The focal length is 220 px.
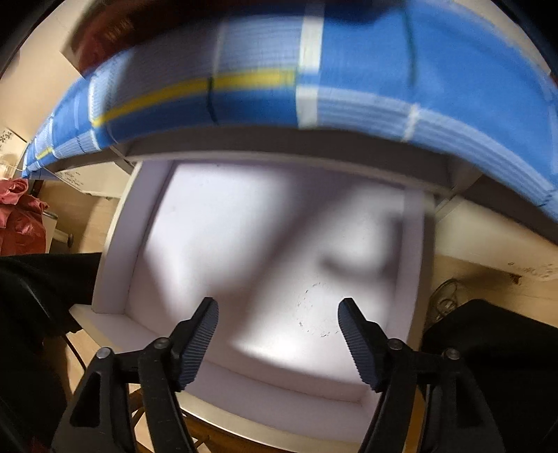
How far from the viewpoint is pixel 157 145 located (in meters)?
0.24

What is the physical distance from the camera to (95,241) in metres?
0.58

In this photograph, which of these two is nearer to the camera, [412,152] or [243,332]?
[412,152]

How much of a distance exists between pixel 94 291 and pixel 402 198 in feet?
1.62

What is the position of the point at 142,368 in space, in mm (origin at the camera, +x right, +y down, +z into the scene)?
(-47, 43, 55)

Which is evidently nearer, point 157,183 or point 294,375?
point 294,375

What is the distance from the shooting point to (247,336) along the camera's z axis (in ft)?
0.86

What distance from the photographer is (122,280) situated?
1.000ft

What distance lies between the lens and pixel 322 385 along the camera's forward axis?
0.23 meters

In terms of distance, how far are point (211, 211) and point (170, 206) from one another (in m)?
0.09

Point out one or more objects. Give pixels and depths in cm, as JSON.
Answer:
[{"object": "white drawer", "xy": [115, 251], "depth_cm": 28.4}]

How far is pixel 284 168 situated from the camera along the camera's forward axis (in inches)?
12.64

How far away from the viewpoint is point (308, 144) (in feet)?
0.67

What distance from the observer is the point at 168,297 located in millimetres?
300

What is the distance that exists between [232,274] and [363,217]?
0.20 meters

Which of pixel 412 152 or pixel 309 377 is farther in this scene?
pixel 309 377

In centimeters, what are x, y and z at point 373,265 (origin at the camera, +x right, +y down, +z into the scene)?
(12.4, 2.7, 25.8)

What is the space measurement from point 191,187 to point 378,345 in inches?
14.26
